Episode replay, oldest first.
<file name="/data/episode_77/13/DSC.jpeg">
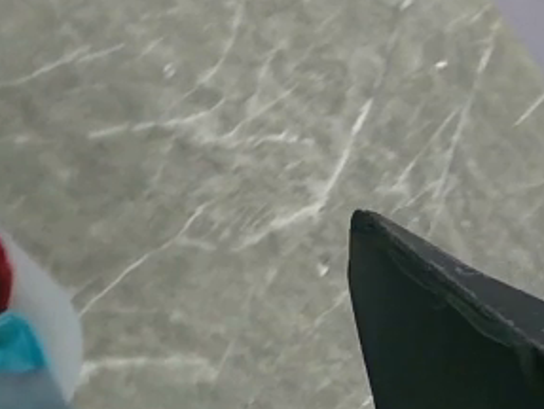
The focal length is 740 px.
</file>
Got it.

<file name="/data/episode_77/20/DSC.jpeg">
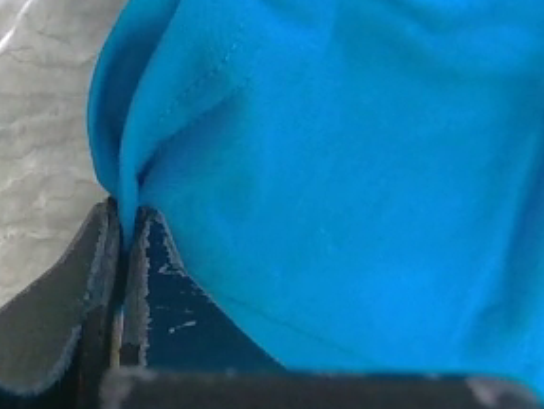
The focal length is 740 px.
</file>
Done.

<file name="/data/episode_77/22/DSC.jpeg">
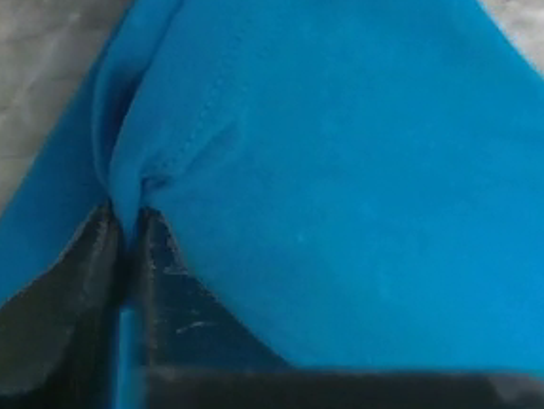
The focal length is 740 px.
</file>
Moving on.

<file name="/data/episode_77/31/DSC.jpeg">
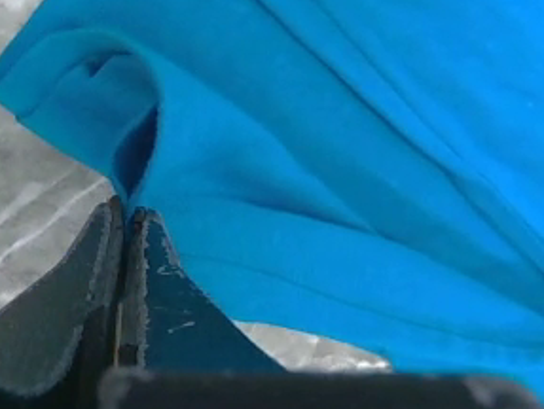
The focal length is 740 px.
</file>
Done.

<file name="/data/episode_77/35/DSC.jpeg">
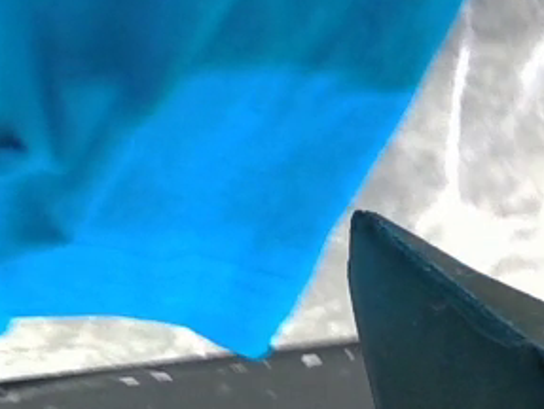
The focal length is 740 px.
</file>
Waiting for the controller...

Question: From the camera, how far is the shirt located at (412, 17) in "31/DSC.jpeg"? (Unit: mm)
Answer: 285

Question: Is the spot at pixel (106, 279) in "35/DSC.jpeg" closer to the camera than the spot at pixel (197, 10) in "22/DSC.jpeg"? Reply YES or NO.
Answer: NO

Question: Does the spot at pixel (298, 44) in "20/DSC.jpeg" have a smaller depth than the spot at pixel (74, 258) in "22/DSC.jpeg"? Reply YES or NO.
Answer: NO

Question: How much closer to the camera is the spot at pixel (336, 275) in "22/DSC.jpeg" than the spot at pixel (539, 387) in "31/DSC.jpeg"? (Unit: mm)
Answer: 197

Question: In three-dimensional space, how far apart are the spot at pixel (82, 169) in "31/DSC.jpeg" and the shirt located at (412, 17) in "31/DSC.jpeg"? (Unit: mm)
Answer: 136

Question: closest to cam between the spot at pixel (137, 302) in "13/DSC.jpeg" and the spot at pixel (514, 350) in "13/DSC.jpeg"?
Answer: spot at pixel (514, 350) in "13/DSC.jpeg"

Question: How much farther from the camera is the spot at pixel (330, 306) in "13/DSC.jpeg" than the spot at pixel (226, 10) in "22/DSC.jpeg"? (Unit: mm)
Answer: 358

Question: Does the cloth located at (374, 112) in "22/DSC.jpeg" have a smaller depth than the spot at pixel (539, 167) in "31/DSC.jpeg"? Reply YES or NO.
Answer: YES

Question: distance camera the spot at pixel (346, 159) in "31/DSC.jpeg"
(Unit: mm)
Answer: 299

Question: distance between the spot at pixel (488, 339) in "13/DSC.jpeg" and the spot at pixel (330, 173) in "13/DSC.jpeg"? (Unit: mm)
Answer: 435

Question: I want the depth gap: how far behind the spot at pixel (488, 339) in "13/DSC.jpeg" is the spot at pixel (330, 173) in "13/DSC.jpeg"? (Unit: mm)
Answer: 433

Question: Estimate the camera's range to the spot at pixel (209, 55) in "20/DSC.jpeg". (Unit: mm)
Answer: 169

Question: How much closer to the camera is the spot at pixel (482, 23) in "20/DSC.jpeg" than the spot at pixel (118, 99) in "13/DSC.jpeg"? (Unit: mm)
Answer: 223

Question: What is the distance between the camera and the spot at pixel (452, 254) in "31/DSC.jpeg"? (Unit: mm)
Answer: 347

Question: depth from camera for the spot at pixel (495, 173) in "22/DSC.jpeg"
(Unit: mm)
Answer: 210

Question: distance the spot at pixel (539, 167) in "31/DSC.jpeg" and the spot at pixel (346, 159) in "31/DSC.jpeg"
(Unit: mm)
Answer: 100

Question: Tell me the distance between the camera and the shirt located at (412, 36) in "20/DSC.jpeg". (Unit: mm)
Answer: 187

